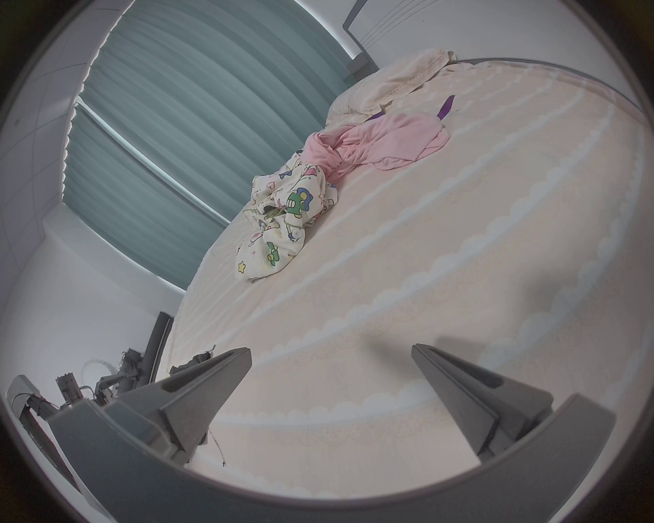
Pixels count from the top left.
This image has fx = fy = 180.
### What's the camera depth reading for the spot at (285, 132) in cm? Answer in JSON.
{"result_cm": 120.5}

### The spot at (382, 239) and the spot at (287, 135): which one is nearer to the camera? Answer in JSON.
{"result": "spot at (382, 239)"}

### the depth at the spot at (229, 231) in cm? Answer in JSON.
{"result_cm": 105.2}

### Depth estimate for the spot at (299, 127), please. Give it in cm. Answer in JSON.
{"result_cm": 119.6}

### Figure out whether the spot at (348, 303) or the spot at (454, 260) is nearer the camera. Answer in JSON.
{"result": "spot at (454, 260)"}

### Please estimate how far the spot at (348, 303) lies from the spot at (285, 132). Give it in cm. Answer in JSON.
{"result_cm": 153.3}

